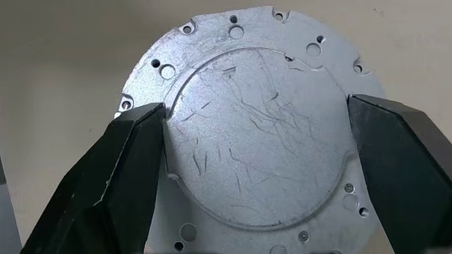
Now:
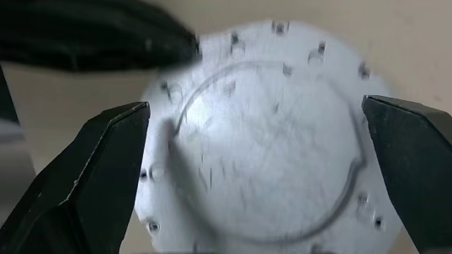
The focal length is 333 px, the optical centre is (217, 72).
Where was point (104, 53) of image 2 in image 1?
moved
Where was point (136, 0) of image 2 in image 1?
moved
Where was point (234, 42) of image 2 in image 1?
moved
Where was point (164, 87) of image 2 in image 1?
moved
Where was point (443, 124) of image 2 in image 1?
on the gripper
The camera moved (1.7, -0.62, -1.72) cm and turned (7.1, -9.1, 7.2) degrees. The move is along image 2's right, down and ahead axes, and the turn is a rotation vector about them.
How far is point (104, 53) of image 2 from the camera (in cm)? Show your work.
In image 1: it moved, so can't triangulate
Estimated depth: about 10.9 cm
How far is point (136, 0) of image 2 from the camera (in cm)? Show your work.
In image 1: it moved, so can't triangulate
Estimated depth: about 11.5 cm
